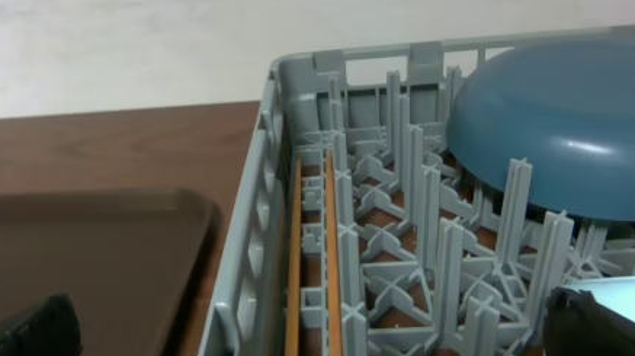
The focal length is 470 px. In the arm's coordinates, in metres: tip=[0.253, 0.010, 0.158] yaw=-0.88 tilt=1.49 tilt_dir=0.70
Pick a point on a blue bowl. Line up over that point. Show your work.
Blue bowl: at (629, 119)
Where the gripper would land: below the picture
Offset right in the picture: about 0.191 m
Offset up in the picture: about 0.194 m
Picture right, in the arm's axes = (cos(yaw), sin(yaw)) = (cos(-0.88), sin(-0.88)) = (0.637, -0.771)
Picture up, in the arm's axes = (-sin(yaw), cos(yaw)) = (0.771, 0.637)
Move = offset right * picture right + offset up * picture up = 0.191 * (0.637, -0.771) + 0.194 * (0.771, 0.637) = (0.271, -0.024) m
New position = tip + move = (0.253, 0.010) + (0.271, -0.024) = (0.524, -0.014) m
Distance to move = sqrt(0.271^2 + (-0.024)^2) = 0.272 m
Lined up to begin with (within 0.02 m)? 0.272 >= 0.02, so no
